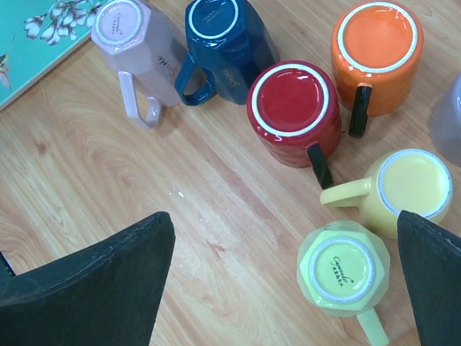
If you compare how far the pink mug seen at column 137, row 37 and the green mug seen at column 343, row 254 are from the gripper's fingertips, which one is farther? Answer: pink mug
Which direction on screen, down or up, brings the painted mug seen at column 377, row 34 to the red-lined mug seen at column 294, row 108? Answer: down
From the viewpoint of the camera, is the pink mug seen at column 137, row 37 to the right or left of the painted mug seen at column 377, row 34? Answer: left
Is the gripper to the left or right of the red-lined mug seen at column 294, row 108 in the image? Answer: left
